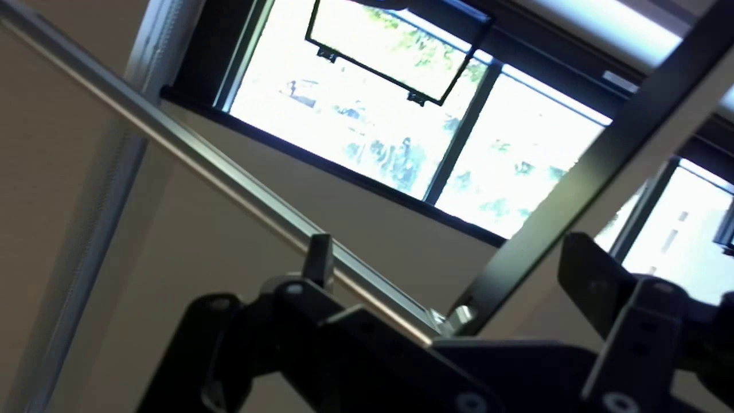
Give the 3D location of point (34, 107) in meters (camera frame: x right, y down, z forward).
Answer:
(-0.371, -0.111, 0.466)

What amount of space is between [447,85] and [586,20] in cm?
20.4

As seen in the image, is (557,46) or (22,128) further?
(557,46)

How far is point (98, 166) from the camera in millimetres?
498

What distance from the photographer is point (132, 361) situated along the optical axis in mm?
615

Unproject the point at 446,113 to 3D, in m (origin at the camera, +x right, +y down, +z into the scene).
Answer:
(0.128, -0.155, 0.697)

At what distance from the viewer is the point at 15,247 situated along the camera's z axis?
1.619ft

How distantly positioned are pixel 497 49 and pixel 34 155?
2.042 feet

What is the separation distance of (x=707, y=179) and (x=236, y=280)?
84.7 cm

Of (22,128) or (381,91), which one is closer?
(22,128)

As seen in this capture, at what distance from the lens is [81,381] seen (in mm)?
614

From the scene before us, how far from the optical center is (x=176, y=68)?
0.591m

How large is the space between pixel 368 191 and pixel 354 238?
0.072 metres

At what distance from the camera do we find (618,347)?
86mm

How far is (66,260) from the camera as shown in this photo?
51.6 cm

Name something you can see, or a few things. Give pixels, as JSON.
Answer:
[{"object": "hinge", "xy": [461, 314]}]

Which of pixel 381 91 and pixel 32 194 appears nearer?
pixel 32 194

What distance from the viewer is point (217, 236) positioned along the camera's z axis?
1.924ft
